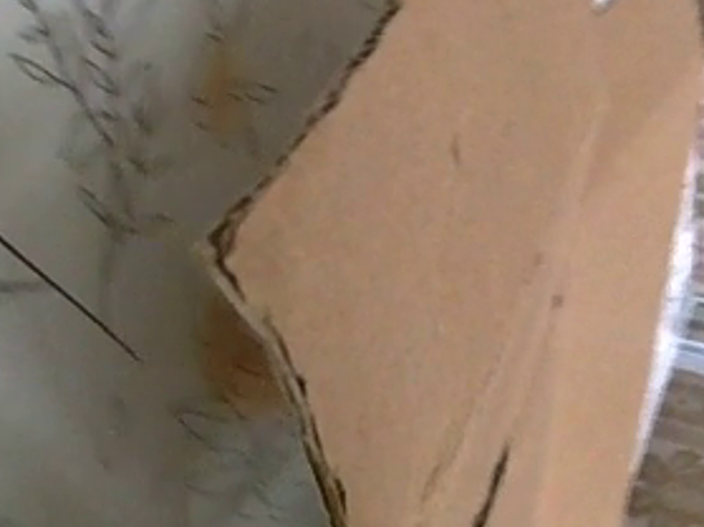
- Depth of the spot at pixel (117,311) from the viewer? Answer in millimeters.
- 137 millimeters.
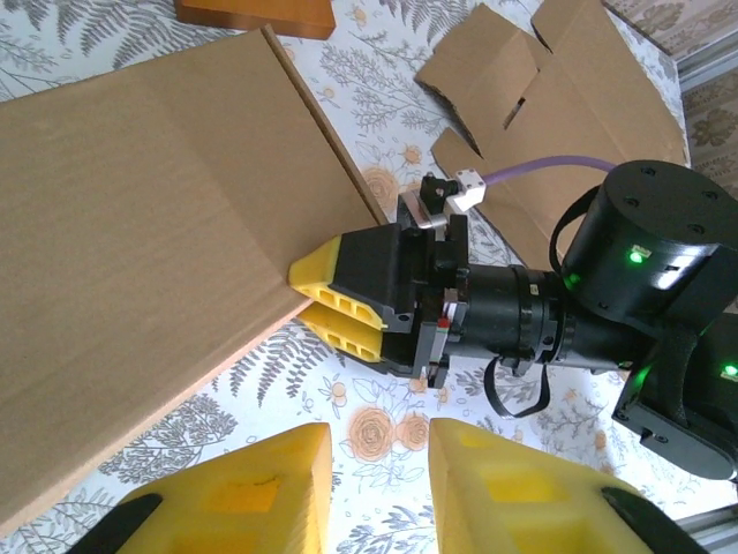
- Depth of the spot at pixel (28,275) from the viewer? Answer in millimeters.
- 201 millimeters.
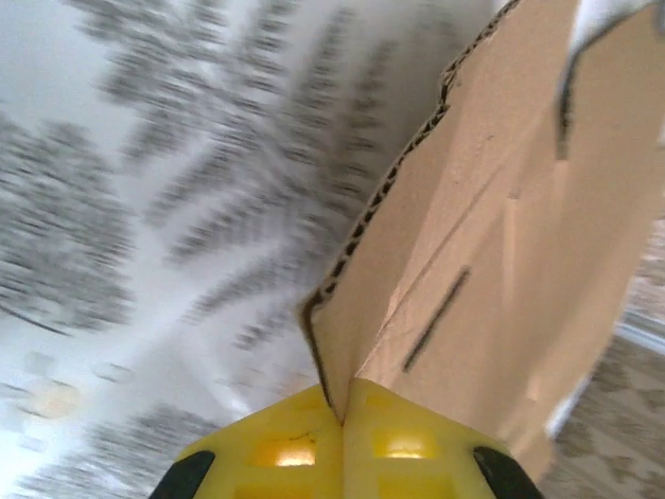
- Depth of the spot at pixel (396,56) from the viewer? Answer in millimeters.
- 131 millimeters.
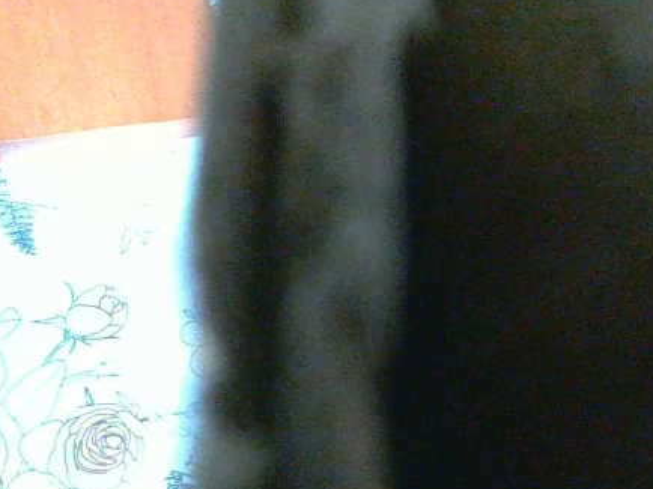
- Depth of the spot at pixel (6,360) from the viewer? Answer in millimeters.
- 168 millimeters.
